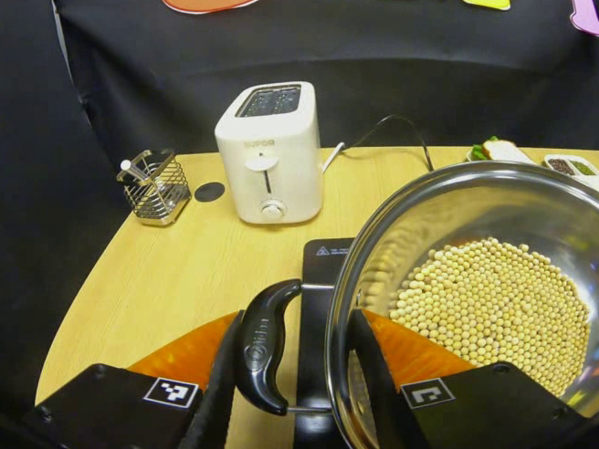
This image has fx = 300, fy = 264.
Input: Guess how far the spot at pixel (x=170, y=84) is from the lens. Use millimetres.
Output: The camera sees the spot at pixel (x=170, y=84) at a depth of 483 millimetres.
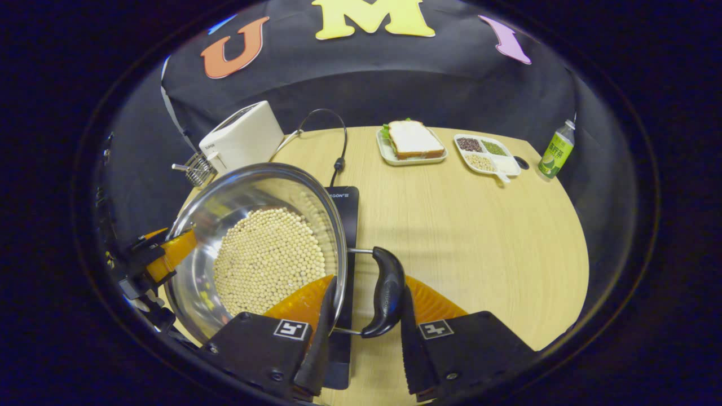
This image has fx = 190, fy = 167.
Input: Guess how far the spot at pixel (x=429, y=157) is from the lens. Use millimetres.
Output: The camera sees the spot at pixel (x=429, y=157) at a depth of 349 millimetres.
